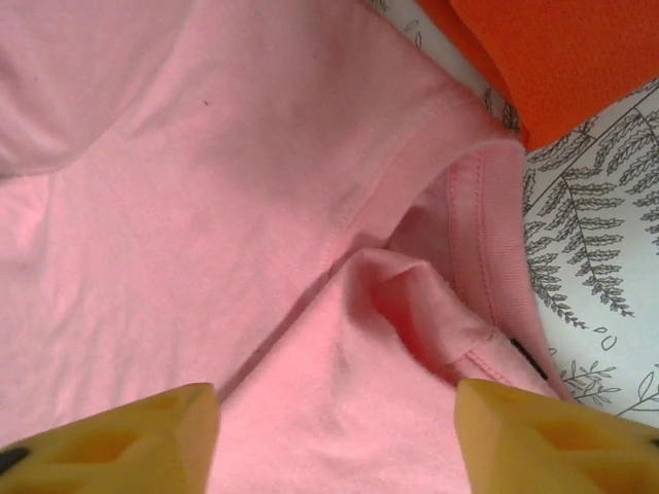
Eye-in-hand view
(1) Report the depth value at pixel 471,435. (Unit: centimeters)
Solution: 8.5
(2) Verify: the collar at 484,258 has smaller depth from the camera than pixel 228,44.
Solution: Yes
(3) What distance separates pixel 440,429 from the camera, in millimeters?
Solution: 138
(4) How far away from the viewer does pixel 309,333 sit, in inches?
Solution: 6.0
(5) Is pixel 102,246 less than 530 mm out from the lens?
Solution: Yes
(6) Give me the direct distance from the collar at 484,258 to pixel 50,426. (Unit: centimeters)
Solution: 29.9
